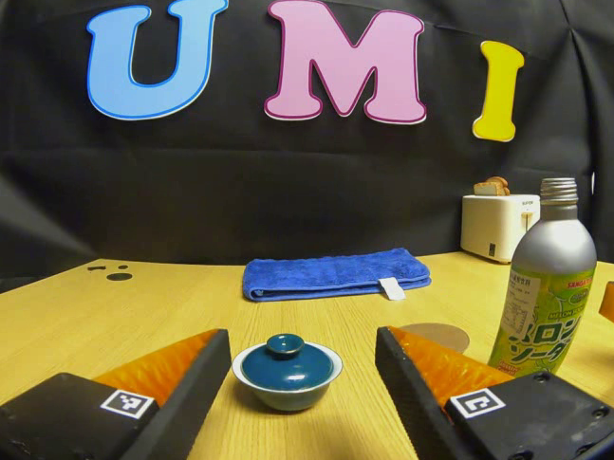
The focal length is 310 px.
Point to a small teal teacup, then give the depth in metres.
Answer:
(287, 386), 0.174 metres

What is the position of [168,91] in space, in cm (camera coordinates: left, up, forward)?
(28.2, 30.9, 50.6)

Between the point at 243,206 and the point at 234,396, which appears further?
the point at 243,206

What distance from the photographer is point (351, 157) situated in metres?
0.636

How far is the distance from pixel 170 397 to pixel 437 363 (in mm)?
102

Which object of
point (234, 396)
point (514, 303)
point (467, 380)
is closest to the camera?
point (467, 380)

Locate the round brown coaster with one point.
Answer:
(434, 336)

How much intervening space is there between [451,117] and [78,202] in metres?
0.918

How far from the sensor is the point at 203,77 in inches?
20.07

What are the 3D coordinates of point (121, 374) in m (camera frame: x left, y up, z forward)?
(0.071, -0.068, 0.091)

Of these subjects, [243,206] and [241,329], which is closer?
[241,329]

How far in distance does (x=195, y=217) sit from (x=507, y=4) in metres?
1.064

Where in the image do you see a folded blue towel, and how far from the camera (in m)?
[334,273], 0.553 m

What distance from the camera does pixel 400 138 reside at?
2.078ft

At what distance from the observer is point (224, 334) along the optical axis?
145 mm

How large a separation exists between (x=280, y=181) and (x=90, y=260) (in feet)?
1.783

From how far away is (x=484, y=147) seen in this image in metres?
0.659

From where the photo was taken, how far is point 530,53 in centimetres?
53.4

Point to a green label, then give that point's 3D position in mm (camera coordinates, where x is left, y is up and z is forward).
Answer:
(544, 287), at (-134, -43, 132)

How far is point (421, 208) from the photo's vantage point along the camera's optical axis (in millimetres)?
708

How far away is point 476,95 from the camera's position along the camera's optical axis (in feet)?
1.953
